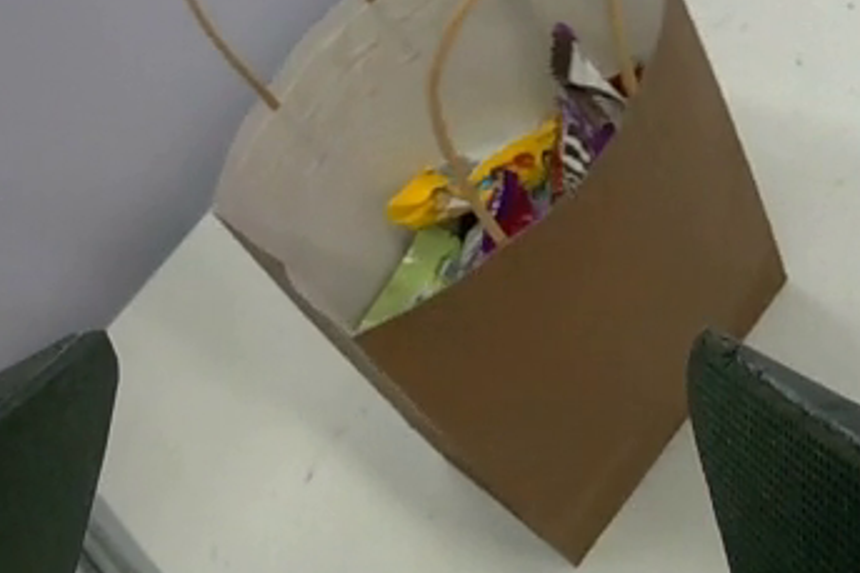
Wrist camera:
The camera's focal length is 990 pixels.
I need the approach-axis distance from the fingertips to the bag seen at [608, 326].

158 millimetres

In the left-right direction, how far is the bag seen at [608, 326] from the fingers?

92 millimetres right

